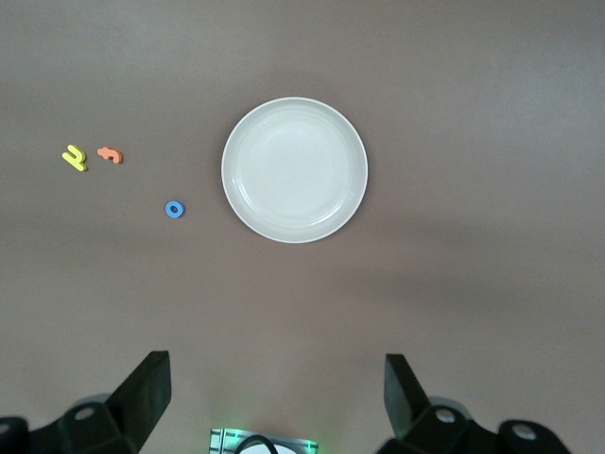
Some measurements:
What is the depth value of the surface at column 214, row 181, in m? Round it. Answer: Close to 0.53 m.
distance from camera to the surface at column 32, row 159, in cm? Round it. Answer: The depth is 52 cm.
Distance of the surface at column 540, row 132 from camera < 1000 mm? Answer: yep
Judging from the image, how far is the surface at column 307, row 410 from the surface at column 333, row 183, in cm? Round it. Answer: Somewhere around 40 cm.
